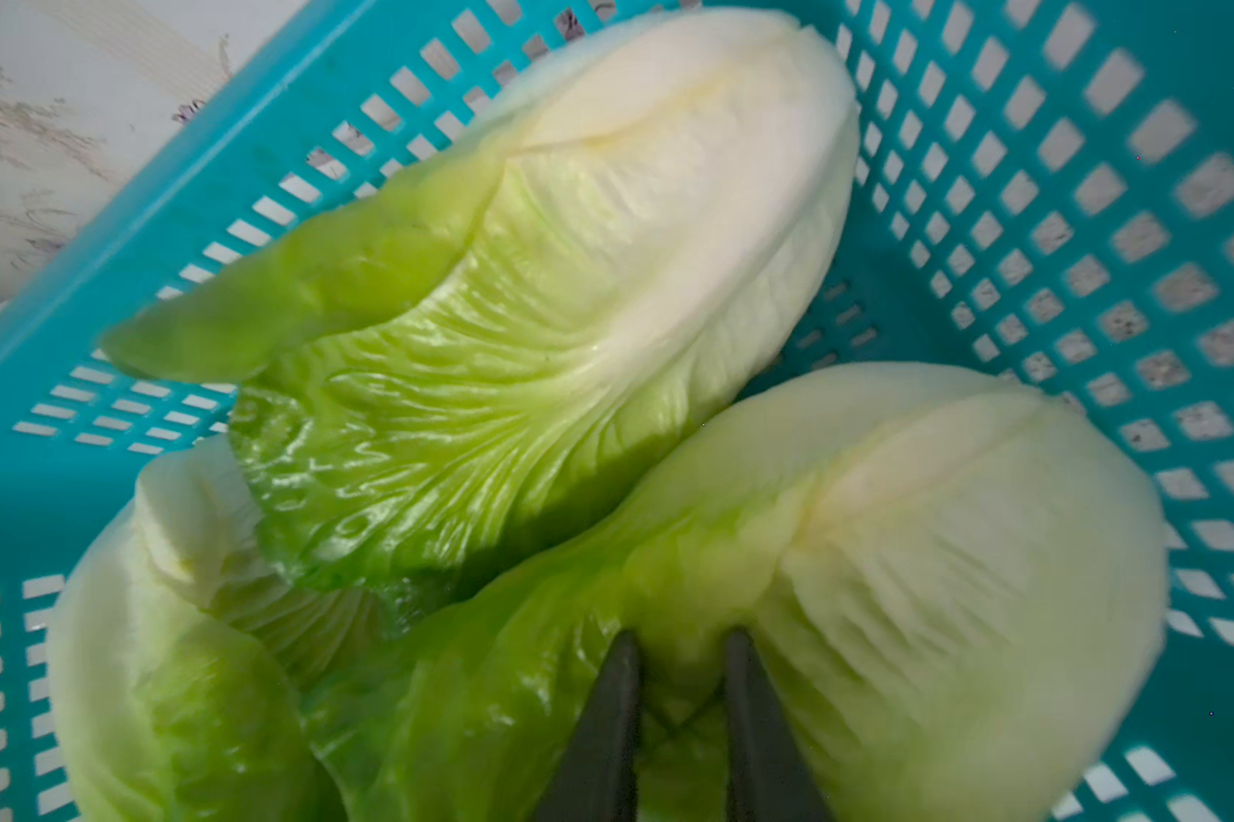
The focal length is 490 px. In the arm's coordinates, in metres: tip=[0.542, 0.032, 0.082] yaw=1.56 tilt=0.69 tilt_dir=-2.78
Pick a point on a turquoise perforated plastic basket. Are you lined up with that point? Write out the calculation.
Turquoise perforated plastic basket: pixel (1227, 247)
Going straight down, the gripper lands at: (683, 660)
Gap right in the picture: about 0.088 m
Gap up in the picture: about 0.065 m
Picture right, in the arm's axes = (cos(yaw), sin(yaw)) = (cos(1.56), sin(1.56)) = (0.011, 1.000)
Picture up, in the arm's axes = (-sin(yaw), cos(yaw)) = (-1.000, 0.011)
Move = gap right * picture right + gap up * picture up = 0.088 * (0.011, 1.000) + 0.065 * (-1.000, 0.011) = (-0.064, 0.089) m
Target = tip + move = (0.542, 0.032) + (-0.064, 0.089) = (0.478, 0.121) m
Length of the move = sqrt((-0.064)^2 + 0.089^2) = 0.110 m
Lined up (within 0.02 m)? 0.110 >= 0.02, so no
